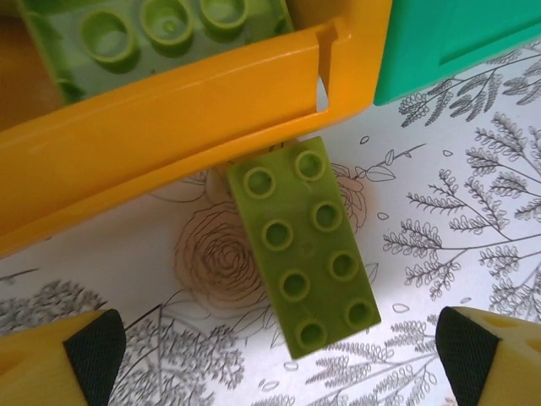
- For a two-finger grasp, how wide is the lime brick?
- 31 millimeters.
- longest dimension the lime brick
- 62 millimeters.
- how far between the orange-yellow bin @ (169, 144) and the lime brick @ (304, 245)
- 49 millimeters.
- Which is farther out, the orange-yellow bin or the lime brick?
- The lime brick.
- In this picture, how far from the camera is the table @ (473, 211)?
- 134 millimeters.
